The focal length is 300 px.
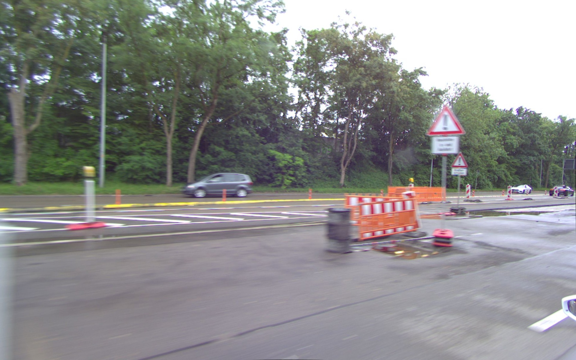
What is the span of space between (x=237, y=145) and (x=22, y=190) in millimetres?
13797

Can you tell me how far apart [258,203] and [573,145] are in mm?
101009

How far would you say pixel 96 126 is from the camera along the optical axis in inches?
876

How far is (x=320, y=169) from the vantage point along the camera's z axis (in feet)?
101

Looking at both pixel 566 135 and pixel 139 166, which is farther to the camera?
pixel 566 135

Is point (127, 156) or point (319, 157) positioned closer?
point (127, 156)

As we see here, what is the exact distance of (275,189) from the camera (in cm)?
2680

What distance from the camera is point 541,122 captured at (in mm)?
62601

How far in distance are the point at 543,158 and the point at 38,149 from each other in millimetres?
93413

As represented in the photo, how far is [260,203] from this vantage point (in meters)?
15.4

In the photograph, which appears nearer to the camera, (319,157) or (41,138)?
(41,138)

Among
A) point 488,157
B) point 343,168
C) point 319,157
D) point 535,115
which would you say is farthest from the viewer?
point 535,115

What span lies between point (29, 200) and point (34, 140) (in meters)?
7.04

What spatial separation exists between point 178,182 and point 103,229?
16.7 metres

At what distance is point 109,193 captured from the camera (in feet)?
62.6

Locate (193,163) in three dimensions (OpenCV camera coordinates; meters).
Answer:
(-7.99, -1.44, 24.41)

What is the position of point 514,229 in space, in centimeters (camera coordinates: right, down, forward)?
(739, 149, 972)

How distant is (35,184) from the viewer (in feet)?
59.0

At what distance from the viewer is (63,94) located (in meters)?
20.0

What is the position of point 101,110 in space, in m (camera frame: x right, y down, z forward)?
(-12.69, -4.63, 19.82)

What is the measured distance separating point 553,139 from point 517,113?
18017 mm

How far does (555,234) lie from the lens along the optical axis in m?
8.81

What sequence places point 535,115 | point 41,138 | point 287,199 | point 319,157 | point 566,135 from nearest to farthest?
point 287,199 → point 41,138 → point 319,157 → point 535,115 → point 566,135
